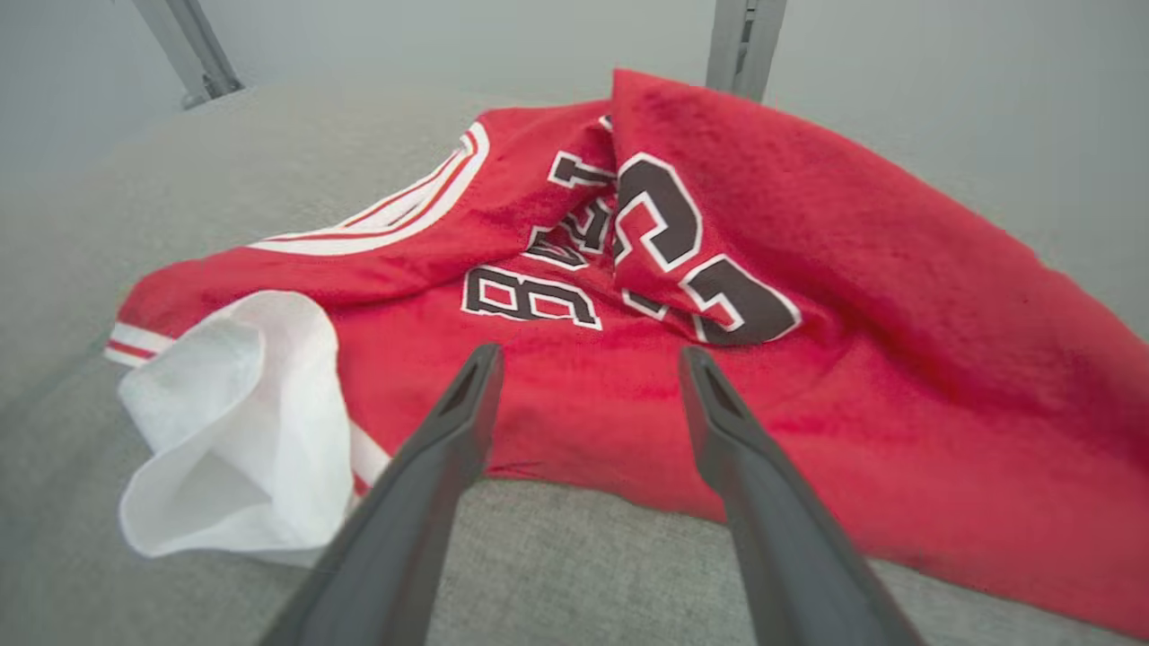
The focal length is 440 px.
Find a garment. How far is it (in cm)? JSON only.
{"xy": [807, 295], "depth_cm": 16.1}
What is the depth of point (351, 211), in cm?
26.1
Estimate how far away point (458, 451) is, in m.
0.080
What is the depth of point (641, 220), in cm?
16.9
